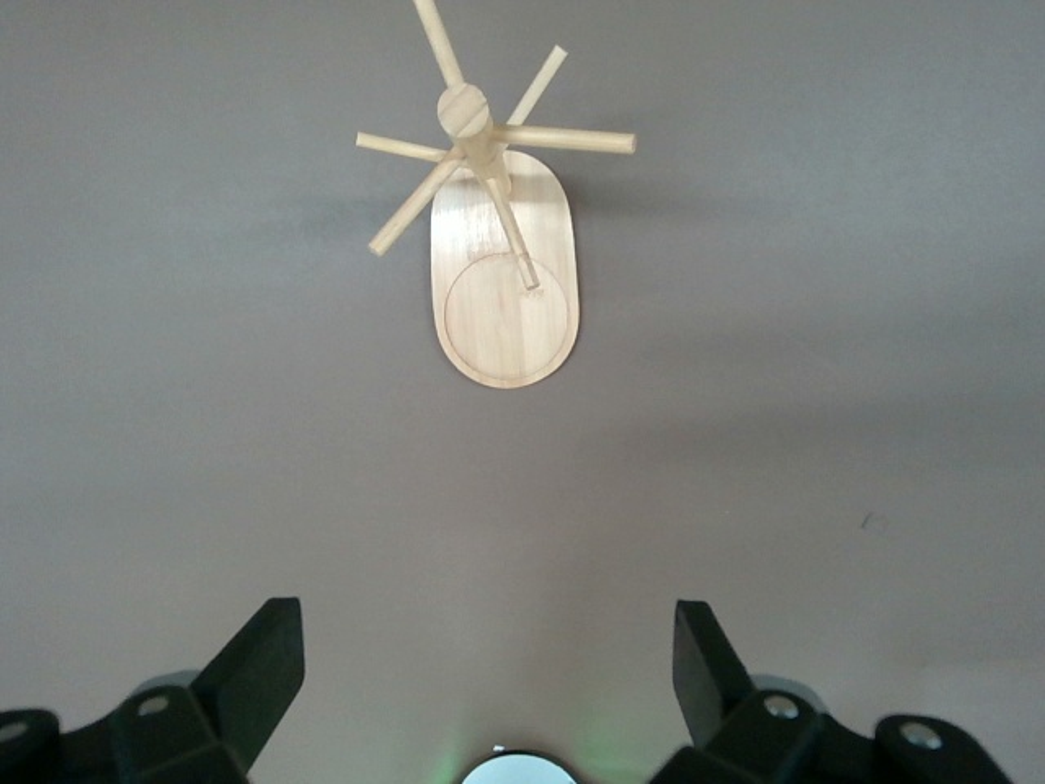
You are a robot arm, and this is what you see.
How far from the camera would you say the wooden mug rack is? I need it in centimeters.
Approx. 59.9 cm
